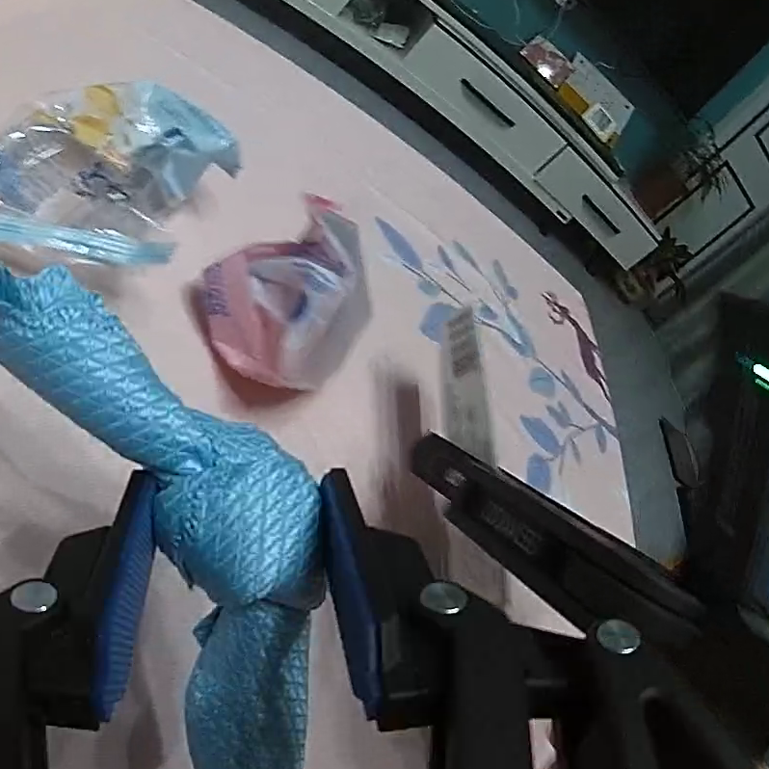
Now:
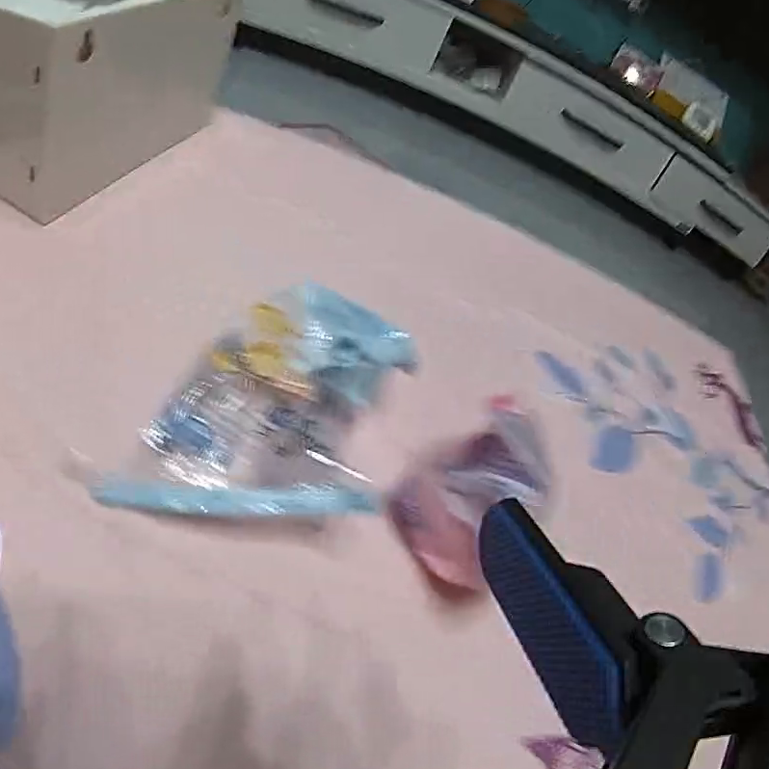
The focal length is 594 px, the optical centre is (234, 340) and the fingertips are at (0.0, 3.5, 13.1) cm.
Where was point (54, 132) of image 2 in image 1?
out of view
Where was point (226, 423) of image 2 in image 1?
[37, 177]
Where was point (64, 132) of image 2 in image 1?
out of view
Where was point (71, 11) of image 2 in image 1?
out of view
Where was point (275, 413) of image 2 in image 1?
[87, 176]
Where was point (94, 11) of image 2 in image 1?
out of view
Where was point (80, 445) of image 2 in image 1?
out of view
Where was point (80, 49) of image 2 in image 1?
out of view
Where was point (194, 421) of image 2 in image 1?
[6, 168]
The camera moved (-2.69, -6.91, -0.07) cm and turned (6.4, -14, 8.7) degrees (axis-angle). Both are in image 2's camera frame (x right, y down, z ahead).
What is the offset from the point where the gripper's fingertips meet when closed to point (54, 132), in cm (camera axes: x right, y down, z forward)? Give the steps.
Match in image 1: out of view, so can't triangulate
Depth by eye ~ 29.9 cm
Right of the camera ~ -9.8 cm
Down from the camera ~ -11.3 cm
From the fingertips = (right, down, depth) - fingertips = (-9.8, -11.3, 29.9) - (0.0, 3.5, 13.1) = (-9.8, -14.8, 16.8) cm
Would the fingertips close on that exact spot? no
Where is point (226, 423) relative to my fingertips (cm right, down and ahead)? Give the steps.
Match in image 1: (37, 177)
Lens distortion: noticeable, but triangulation still works here
With the camera's turn undone = (37, 177) rotated by (-6.4, 14, -8.7) degrees = (175, 272)
Parallax in y = 272 - 423 = -151 px
Pixels from centre = 272 - 340 = -68 px
Depth = (focal length * move down - pixels from centre * move ahead) / parallax = (594 * (-6.91) - (-68) * (-0.07)) / (-151) = (-4104.54 - 4.76) / (-151) = -4109.3 / (-151) = 27.2 cm
Right of the camera = (x - centre x) * depth / focal length = (226 - 234) * 27.2 / 594 = -0.4 cm
Down from the camera = (y - centre y) * depth / focal length = (423 - 340) * 27.2 / 594 = 3.8 cm
From the fingertips = (right, down, depth) - fingertips = (-0.4, 3.8, 27.2) - (0.0, 3.5, 13.1) = (-0.4, 0.3, 14.1) cm
Would the fingertips close on that exact spot? no
